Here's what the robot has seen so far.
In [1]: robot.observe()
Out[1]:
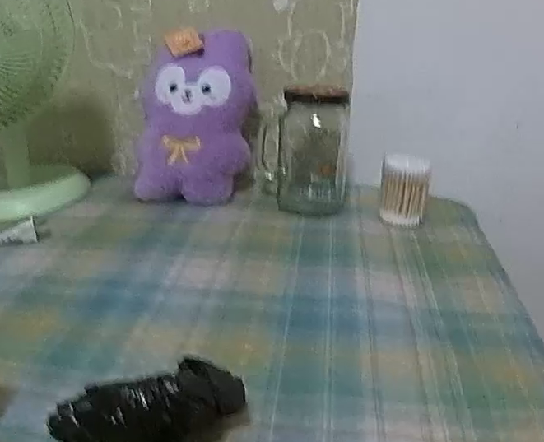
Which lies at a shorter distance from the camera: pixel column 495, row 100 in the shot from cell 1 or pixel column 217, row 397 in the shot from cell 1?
pixel column 217, row 397 in the shot from cell 1
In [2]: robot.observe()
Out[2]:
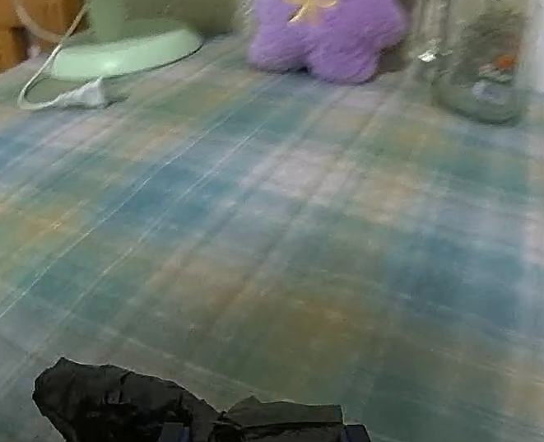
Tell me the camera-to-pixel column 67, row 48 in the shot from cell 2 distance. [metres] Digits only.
0.501
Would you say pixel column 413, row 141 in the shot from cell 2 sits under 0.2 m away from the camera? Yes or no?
No.
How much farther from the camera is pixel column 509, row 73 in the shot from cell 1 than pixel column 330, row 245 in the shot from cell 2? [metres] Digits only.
0.345
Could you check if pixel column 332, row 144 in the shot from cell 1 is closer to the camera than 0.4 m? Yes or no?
No.
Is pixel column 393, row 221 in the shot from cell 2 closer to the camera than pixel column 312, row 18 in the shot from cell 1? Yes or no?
Yes.
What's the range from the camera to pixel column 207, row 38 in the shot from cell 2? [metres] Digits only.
0.559
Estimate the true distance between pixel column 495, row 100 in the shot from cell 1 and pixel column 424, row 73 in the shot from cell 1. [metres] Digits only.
0.101
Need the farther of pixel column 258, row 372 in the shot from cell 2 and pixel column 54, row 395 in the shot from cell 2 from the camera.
pixel column 258, row 372 in the shot from cell 2
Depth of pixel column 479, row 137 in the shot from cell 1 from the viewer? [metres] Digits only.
0.629
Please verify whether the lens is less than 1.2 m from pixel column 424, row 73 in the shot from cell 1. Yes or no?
Yes.
